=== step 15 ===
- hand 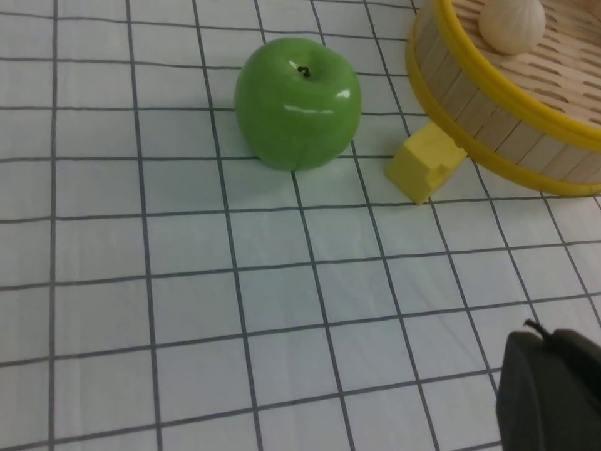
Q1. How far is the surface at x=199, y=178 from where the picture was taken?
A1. 14.0 inches

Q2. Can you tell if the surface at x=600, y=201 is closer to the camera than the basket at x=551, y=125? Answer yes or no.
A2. no

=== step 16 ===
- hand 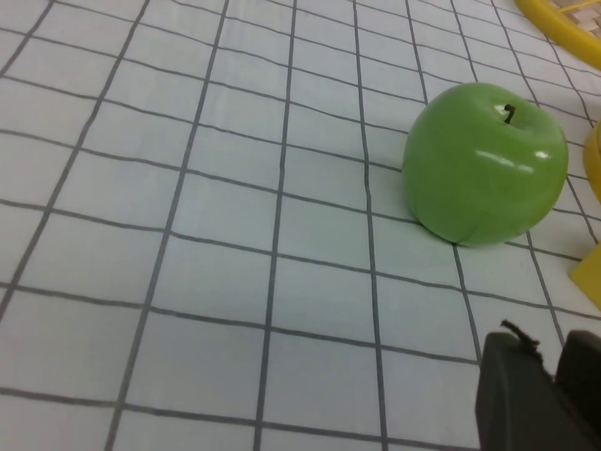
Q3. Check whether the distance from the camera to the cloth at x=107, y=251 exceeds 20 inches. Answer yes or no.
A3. no

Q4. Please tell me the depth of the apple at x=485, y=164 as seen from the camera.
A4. 9.9 inches

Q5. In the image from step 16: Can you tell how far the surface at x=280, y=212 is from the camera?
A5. 10.9 inches

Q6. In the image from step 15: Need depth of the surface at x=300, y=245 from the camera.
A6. 13.7 inches

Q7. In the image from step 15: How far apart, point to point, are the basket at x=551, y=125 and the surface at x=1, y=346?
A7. 13.6 inches

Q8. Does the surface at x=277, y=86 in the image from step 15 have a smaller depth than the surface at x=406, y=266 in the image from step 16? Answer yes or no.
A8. no

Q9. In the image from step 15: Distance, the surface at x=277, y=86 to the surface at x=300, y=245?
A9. 3.8 inches

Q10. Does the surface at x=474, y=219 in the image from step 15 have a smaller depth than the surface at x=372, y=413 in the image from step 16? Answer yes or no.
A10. no

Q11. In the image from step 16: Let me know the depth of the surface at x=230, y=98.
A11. 12.9 inches

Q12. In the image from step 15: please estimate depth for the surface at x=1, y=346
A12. 11.1 inches

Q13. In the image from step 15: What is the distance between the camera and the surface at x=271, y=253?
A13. 13.4 inches

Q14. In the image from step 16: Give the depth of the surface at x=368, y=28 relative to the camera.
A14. 17.2 inches

